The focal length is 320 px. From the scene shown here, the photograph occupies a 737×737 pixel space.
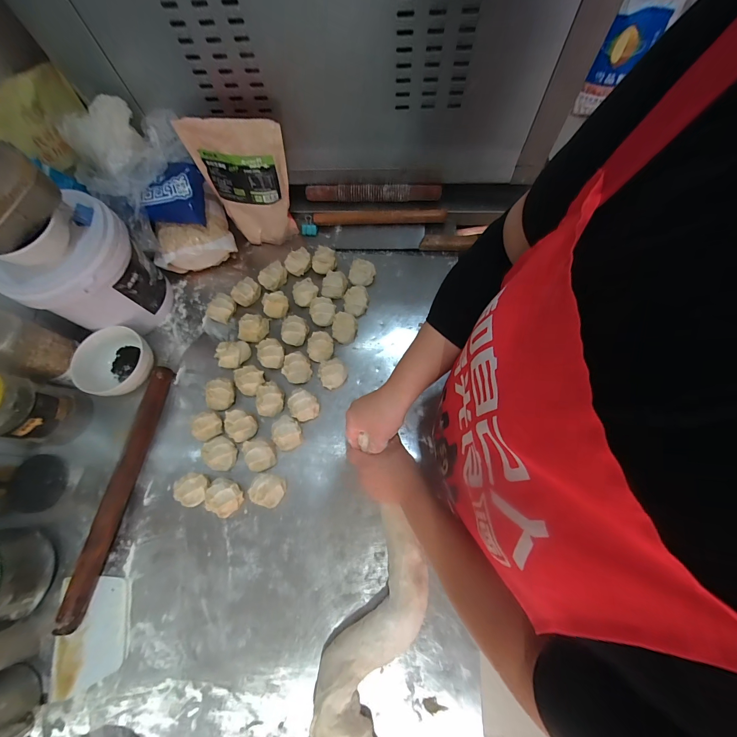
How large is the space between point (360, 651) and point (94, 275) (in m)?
0.685

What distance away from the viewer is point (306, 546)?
20.37 inches

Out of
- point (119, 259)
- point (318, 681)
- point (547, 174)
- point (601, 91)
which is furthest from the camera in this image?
point (601, 91)

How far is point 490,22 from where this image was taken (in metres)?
0.481

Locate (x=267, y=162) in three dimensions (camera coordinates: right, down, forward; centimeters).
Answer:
(-18.6, -37.9, 59.5)

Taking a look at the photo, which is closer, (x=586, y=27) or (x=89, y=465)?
(x=586, y=27)

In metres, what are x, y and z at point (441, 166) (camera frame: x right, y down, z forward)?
(0.160, -0.440, 0.703)

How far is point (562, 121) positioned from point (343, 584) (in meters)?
0.890

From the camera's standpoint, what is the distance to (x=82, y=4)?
0.485 metres

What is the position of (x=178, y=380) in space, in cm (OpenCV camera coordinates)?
(-37.9, 2.4, 64.2)

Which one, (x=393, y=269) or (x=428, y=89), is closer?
(x=428, y=89)

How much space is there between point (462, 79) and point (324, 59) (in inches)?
9.23

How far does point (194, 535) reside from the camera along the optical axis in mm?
535

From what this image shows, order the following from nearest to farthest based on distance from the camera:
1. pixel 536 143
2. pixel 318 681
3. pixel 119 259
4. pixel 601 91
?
pixel 318 681 < pixel 119 259 < pixel 536 143 < pixel 601 91

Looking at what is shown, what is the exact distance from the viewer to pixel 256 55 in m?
0.529

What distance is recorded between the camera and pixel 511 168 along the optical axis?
70.3 centimetres

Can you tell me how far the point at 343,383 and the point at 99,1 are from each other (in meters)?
0.684

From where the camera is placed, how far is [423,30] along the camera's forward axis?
1.610 feet

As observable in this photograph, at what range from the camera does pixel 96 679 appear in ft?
1.554

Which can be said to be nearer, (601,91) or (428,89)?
(428,89)

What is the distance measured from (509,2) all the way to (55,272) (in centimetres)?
80.3

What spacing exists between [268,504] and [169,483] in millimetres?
199

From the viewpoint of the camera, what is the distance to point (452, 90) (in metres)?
0.564
